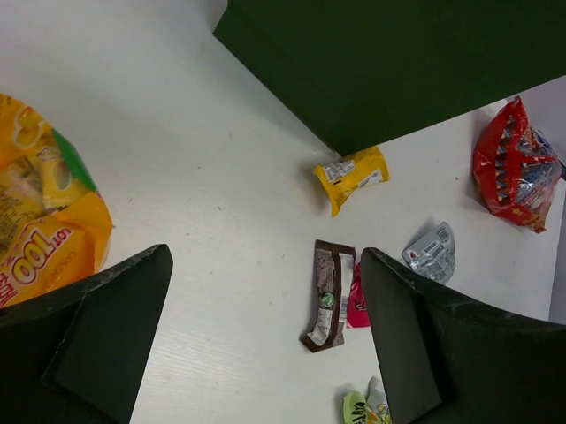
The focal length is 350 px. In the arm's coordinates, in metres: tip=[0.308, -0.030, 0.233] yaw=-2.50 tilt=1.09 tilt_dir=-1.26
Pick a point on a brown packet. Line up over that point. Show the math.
Brown packet: pixel (334, 260)
Where the gripper would land: (151, 252)
Gap right in the picture ≈ 0.215 m
Gap up in the picture ≈ -0.008 m
Picture right, in the arm's axes = (cos(yaw), sin(yaw)) = (cos(-2.50), sin(-2.50)) = (-0.801, -0.598)
Picture up, in the arm's axes = (-sin(yaw), cos(yaw)) = (0.598, -0.801)
Move = gap right × picture right + gap up × picture up = 0.215 × (-0.801, -0.598) + (-0.008) × (0.598, -0.801) = (-0.177, -0.122) m
Goal = tip + move = (0.308, -0.030) + (-0.177, -0.122) = (0.131, -0.152) m
Distance to move = √((-0.177)² + (-0.122)²) = 0.215 m
Lined up to begin with (within 0.02 m)? 0.215 ≥ 0.02, so no
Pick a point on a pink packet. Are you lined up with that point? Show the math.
Pink packet: pixel (358, 320)
Where the gripper would land: (151, 252)
Gap right in the picture ≈ 0.261 m
Gap up in the picture ≈ -0.087 m
Picture right, in the arm's axes = (cos(yaw), sin(yaw)) = (cos(-2.50), sin(-2.50)) = (-0.801, -0.598)
Picture up, in the arm's axes = (-sin(yaw), cos(yaw)) = (0.598, -0.801)
Move = gap right × picture right + gap up × picture up = 0.261 × (-0.801, -0.598) + (-0.087) × (0.598, -0.801) = (-0.261, -0.086) m
Goal = tip + move = (0.308, -0.030) + (-0.261, -0.086) = (0.047, -0.116) m
Distance to move = √((-0.261)² + (-0.086)²) = 0.275 m
Lined up (within 0.02 m)? 0.275 ≥ 0.02, so no
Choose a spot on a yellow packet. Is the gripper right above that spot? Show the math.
Yellow packet: pixel (363, 168)
Where the gripper would land: (151, 252)
Gap right in the picture ≈ 0.236 m
Gap up in the picture ≈ 0.105 m
Picture right, in the arm's axes = (cos(yaw), sin(yaw)) = (cos(-2.50), sin(-2.50)) = (-0.801, -0.598)
Picture up, in the arm's axes = (-sin(yaw), cos(yaw)) = (0.598, -0.801)
Move = gap right × picture right + gap up × picture up = 0.236 × (-0.801, -0.598) + 0.105 × (0.598, -0.801) = (-0.126, -0.225) m
Goal = tip + move = (0.308, -0.030) + (-0.126, -0.225) = (0.182, -0.255) m
Distance to move = √((-0.126)² + (-0.225)²) = 0.258 m
Lined up (within 0.02 m)? 0.258 ≥ 0.02, so no
